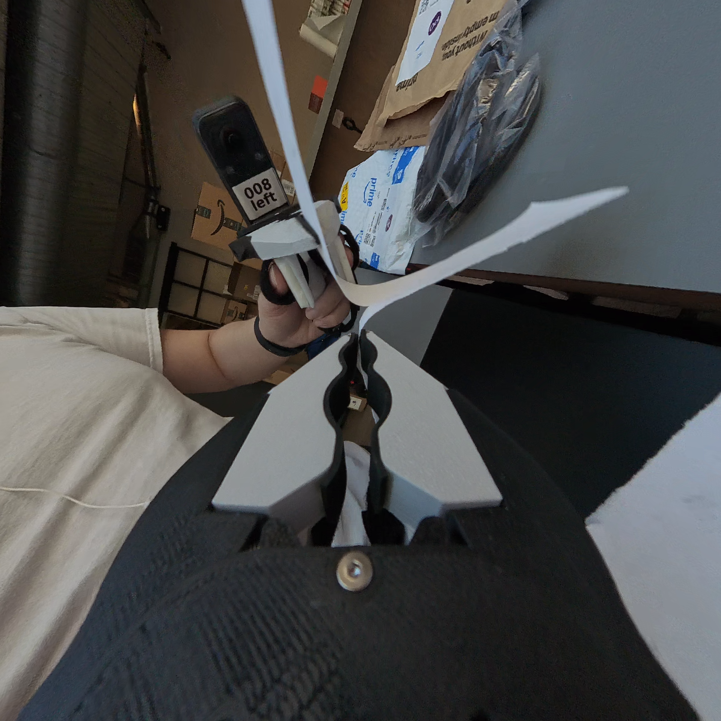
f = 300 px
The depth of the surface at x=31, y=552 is 20.0 cm.
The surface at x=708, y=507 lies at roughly 10.8 cm from the camera.
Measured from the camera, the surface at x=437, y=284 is 33.4 cm away.
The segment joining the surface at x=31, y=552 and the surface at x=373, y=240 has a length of 52.4 cm.
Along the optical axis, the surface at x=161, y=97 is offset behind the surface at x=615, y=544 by 357.4 cm.
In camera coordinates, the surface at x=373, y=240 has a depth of 52.4 cm.
